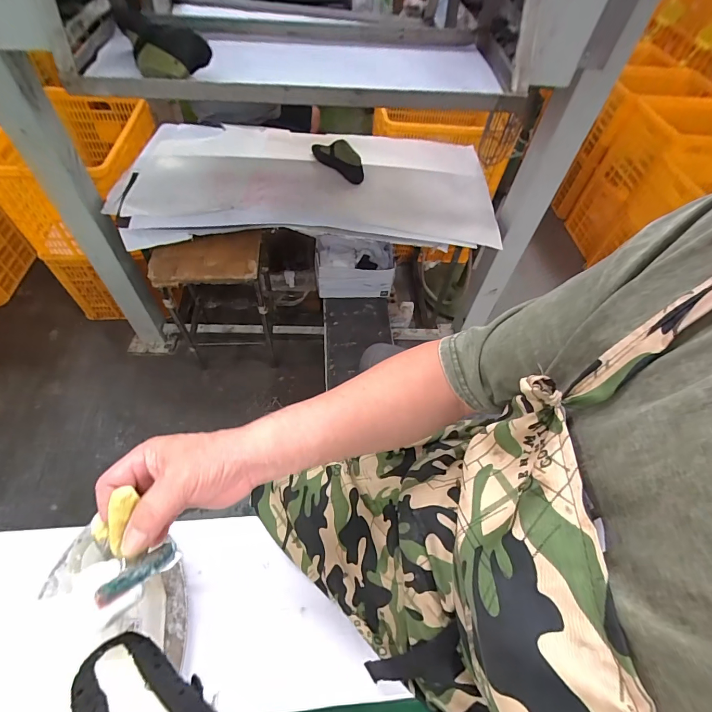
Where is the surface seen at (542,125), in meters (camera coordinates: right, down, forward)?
(0.522, -0.647, 1.053)

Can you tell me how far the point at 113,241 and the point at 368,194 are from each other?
90.9cm

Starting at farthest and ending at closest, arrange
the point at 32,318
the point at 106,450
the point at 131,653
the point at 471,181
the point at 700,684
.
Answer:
1. the point at 32,318
2. the point at 106,450
3. the point at 471,181
4. the point at 131,653
5. the point at 700,684

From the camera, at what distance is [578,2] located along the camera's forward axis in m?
0.60

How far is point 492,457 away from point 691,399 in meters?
0.14

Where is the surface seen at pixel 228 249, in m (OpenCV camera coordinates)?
(-0.414, -0.346, 1.219)

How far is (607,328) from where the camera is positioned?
24.8cm

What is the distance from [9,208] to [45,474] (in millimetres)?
959

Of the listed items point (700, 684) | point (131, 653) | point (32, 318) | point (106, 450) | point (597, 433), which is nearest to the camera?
point (700, 684)

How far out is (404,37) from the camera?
787 millimetres

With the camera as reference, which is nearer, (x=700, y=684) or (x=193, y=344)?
(x=700, y=684)

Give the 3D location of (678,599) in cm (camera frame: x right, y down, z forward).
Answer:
(13.7, 10.4, 15.9)

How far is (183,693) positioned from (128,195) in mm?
1347

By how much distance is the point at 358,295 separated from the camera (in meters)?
1.48

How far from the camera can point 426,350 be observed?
421 millimetres

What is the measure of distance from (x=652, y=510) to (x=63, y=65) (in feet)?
3.03

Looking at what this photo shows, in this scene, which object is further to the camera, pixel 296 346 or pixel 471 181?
pixel 296 346

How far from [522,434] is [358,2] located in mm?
2069

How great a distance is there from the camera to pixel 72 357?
68.64 inches

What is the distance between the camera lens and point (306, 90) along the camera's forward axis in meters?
0.60

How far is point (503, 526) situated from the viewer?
0.25 metres

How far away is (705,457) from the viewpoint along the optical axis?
166mm

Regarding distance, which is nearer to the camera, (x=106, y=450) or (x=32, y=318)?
(x=106, y=450)
